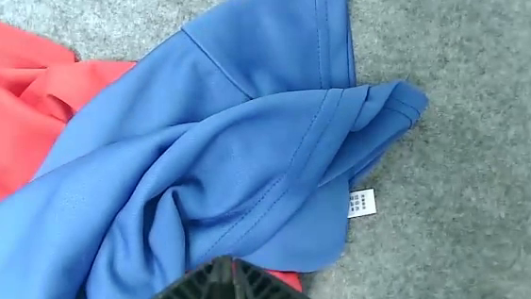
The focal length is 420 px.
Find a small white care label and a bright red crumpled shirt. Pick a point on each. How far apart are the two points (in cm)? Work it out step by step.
Small white care label: at (362, 202), depth ≈ 23.5 cm
Bright red crumpled shirt: at (3, 118), depth ≈ 22.2 cm
Offset in the image plane ≈ 19.5 cm
Depth offset = 23.5 - 22.2 = 1.3 cm
Total distance = √(offset in the image plane² + depth offset²) = √(19.5² + 1.3²) = 19.5 cm
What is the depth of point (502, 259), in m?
0.257
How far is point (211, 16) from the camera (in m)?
0.225
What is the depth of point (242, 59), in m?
0.226
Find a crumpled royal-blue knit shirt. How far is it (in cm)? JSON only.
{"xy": [190, 156], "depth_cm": 19.7}
